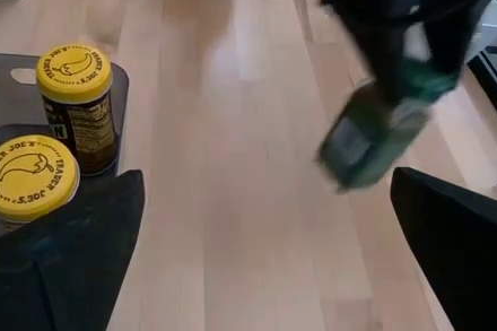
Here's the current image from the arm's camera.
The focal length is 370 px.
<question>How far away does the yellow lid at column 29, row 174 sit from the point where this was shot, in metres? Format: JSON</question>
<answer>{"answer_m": 0.194}</answer>
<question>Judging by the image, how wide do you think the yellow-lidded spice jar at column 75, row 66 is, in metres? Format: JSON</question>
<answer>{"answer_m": 0.043}</answer>
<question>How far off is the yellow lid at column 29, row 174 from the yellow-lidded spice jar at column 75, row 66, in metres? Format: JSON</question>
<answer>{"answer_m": 0.084}</answer>
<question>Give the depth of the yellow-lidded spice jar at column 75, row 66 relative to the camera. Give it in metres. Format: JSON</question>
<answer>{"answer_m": 0.246}</answer>
